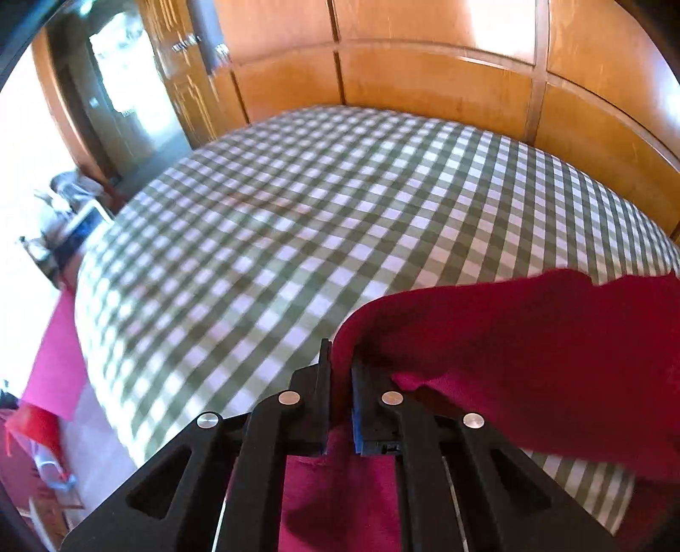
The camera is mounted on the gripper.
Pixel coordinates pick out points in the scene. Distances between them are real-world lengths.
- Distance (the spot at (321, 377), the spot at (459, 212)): 0.21 meters
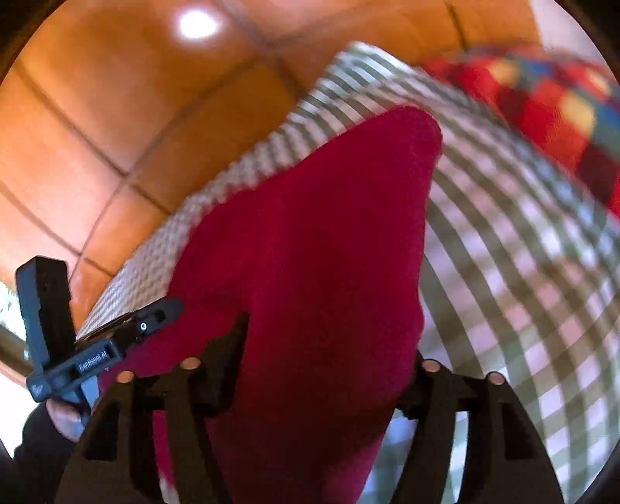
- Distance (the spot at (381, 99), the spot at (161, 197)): 0.48 meters
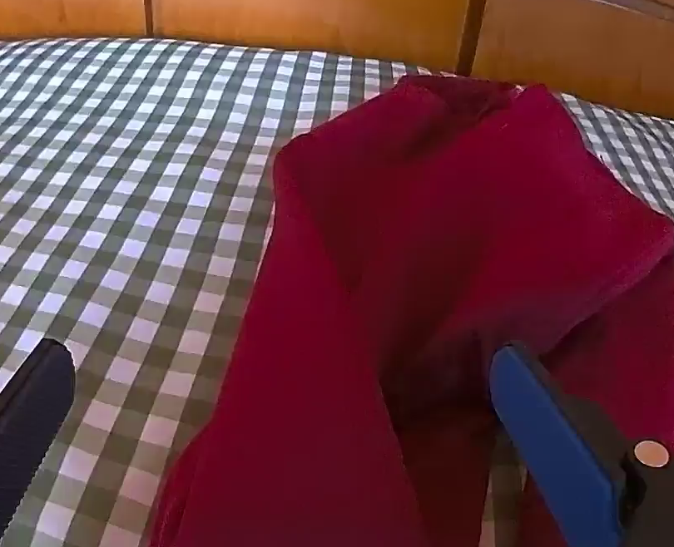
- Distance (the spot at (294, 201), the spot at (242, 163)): 0.11 meters
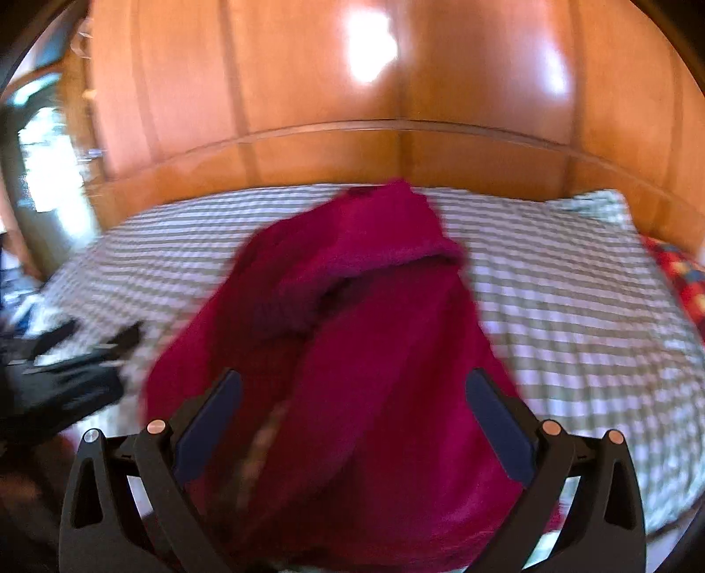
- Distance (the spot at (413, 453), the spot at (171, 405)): 0.22 meters
